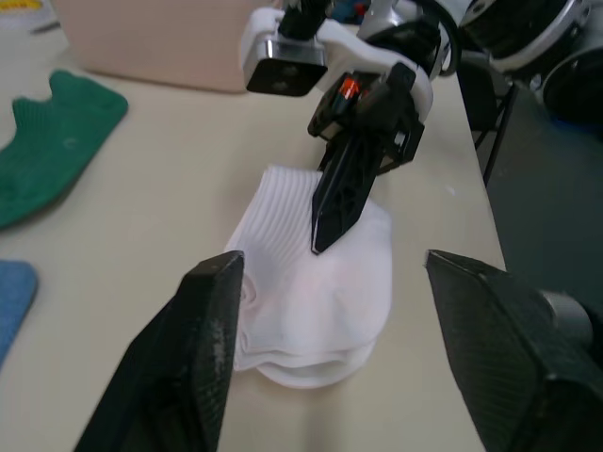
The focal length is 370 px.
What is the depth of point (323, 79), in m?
0.217
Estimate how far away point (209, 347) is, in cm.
6.5
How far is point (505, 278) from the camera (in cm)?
7.3
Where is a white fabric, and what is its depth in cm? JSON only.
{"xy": [313, 314], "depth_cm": 18.7}
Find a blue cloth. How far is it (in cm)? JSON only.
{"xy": [17, 275], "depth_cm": 23.2}
